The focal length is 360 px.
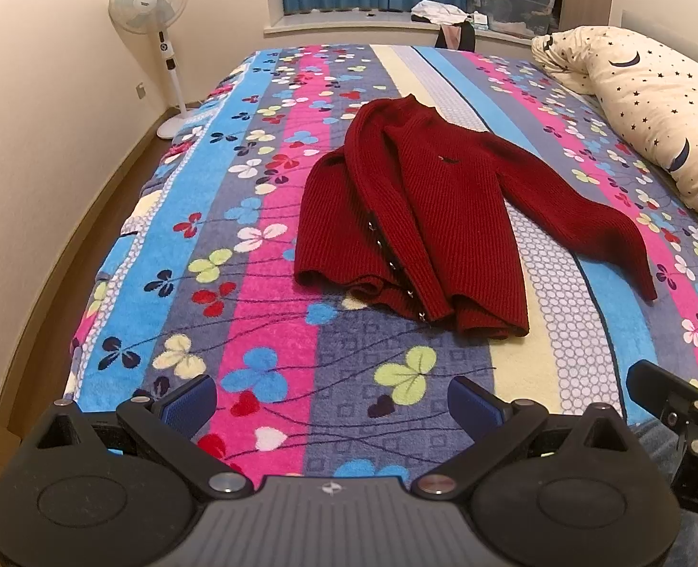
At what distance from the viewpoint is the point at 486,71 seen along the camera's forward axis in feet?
3.961

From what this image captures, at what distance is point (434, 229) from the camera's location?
485mm

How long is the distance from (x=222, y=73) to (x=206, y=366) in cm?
210.9

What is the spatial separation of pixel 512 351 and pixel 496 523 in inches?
15.88

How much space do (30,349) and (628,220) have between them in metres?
1.749

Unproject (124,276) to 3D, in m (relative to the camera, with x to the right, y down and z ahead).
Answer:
(-0.355, -0.014, 0.485)

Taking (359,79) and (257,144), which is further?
(359,79)

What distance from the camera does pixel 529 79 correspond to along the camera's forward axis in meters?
1.214

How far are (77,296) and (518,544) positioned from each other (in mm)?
1524

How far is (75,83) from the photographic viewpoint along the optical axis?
106.4cm

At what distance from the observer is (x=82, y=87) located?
1124 mm

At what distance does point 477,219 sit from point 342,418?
1.150 feet

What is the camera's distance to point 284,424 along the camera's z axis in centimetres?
35.7

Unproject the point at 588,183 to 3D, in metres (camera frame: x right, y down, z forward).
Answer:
(0.576, -0.241, 0.687)

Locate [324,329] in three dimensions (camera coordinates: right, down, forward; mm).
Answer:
(-30, 56, 429)

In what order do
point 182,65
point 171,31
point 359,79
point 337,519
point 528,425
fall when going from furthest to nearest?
point 182,65, point 171,31, point 359,79, point 528,425, point 337,519

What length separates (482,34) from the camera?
1709 mm

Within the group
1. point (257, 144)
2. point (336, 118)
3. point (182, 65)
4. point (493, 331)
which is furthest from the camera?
point (182, 65)

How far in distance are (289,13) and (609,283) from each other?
273.0 cm

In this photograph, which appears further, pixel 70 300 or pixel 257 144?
pixel 70 300

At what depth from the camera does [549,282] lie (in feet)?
1.558

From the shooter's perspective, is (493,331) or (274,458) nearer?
(274,458)

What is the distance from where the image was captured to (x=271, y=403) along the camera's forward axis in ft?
1.218
